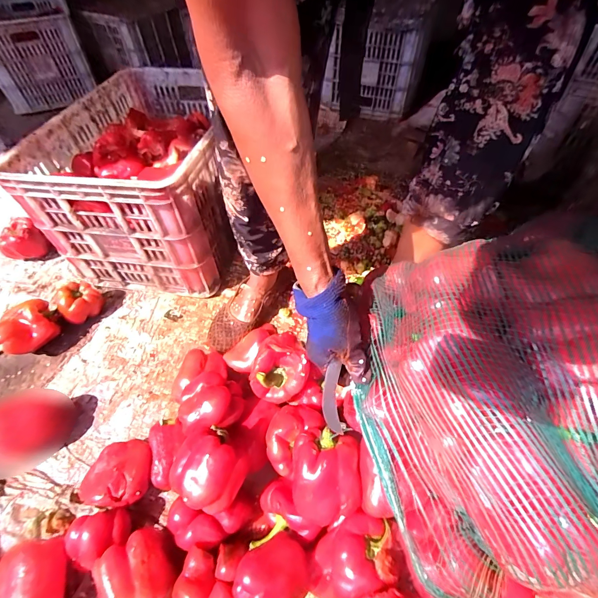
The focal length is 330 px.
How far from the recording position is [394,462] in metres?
0.354

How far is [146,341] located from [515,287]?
649mm

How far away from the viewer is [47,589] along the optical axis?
41.0 centimetres

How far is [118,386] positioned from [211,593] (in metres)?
0.384

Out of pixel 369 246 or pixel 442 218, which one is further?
pixel 369 246

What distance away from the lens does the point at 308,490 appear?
0.383m

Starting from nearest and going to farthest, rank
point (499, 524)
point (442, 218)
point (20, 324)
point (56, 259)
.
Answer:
point (499, 524), point (442, 218), point (20, 324), point (56, 259)

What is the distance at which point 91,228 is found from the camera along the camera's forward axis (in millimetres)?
631

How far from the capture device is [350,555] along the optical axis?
0.382 meters

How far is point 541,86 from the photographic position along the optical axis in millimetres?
317

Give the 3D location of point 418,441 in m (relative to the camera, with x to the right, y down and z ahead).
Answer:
(0.121, 0.144, 0.334)

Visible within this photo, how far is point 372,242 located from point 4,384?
83.4cm

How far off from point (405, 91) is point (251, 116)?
1163 mm

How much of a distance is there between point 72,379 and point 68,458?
149 millimetres

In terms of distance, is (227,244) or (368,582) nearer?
(368,582)

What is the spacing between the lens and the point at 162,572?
40.2 centimetres

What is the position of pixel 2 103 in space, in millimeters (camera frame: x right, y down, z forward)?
(-1342, -887, 1495)

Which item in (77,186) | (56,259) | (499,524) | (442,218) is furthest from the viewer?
(56,259)

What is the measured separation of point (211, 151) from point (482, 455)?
0.625 metres

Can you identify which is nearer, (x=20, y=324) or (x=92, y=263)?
(x=20, y=324)

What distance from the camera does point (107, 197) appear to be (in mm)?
551

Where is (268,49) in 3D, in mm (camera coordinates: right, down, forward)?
(-23, -185, 244)

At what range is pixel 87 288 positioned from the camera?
0.709 meters
